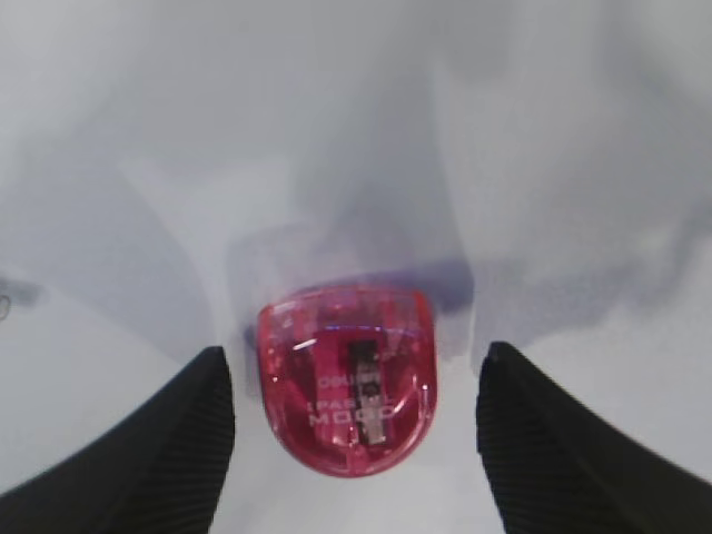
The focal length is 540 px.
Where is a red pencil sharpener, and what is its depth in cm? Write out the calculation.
Position in the image: (347, 353)
Endpoints: (343, 288), (353, 476)
Span in the image = √((353 − 343)² + (476 − 288)²) = 188 px
True span ≈ 3.9 cm
Depth = focal length × true span ÷ span in the image = 540 × 3.9 ÷ 188 = 11.2 cm
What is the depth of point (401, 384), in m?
0.112
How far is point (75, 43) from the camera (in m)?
0.102
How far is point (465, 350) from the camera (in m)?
0.130
